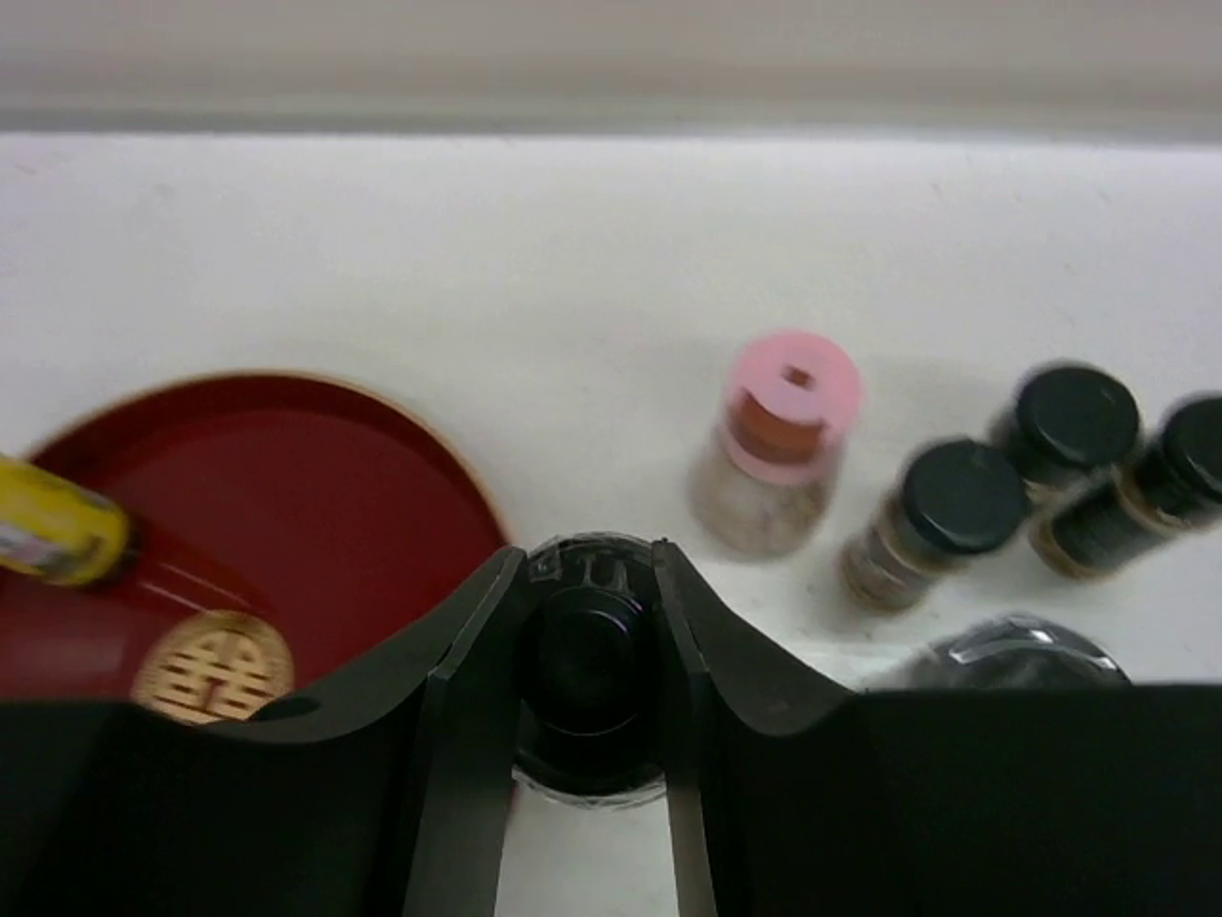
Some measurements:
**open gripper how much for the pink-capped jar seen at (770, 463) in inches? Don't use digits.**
Two inches

